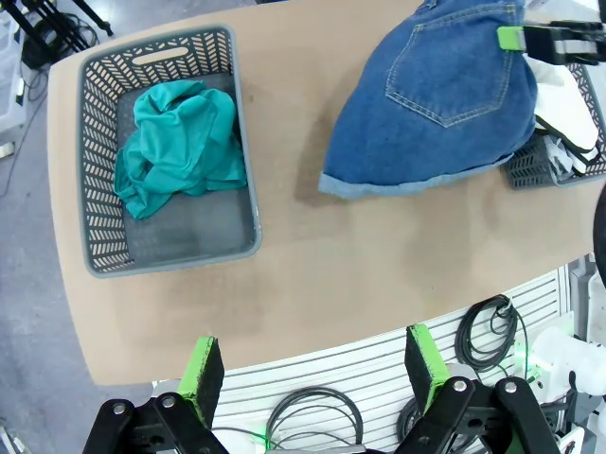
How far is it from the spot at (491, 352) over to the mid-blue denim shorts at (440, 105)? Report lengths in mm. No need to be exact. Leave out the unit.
640

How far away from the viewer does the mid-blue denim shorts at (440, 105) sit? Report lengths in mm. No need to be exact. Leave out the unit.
301

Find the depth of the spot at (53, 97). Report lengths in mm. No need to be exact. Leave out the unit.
471

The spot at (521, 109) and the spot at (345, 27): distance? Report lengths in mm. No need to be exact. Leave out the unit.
380

